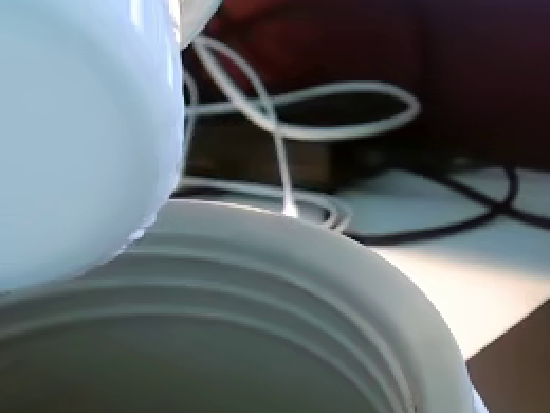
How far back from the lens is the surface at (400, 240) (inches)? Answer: approx. 18.6 inches
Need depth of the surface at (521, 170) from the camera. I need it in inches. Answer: approx. 24.5 inches
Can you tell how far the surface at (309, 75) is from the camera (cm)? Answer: approx. 76.7 centimetres
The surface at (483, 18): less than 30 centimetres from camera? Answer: no
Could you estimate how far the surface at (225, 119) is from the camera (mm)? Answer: approx. 620 millimetres
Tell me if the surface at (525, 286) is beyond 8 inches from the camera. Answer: yes
